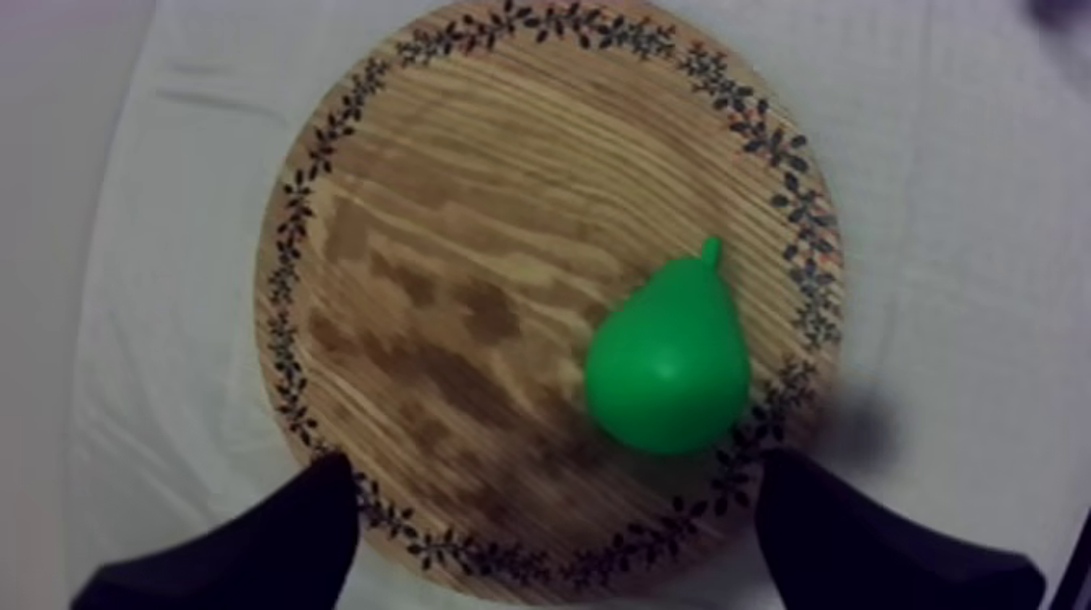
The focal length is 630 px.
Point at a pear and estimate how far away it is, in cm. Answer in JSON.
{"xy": [666, 365], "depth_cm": 23.1}
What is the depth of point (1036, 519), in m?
0.228
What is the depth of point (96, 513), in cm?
45.4
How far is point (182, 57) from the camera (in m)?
0.423
